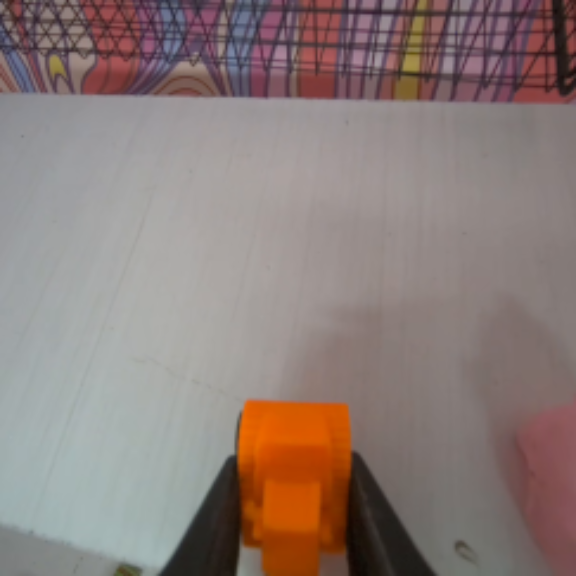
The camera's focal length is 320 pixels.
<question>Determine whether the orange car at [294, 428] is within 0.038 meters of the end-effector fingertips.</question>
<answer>yep</answer>
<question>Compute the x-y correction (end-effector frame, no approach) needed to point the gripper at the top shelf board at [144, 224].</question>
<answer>left by 0.073 meters, up by 0.042 meters</answer>
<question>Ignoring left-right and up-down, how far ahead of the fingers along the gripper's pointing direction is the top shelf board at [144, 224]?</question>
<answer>0.092 meters</answer>
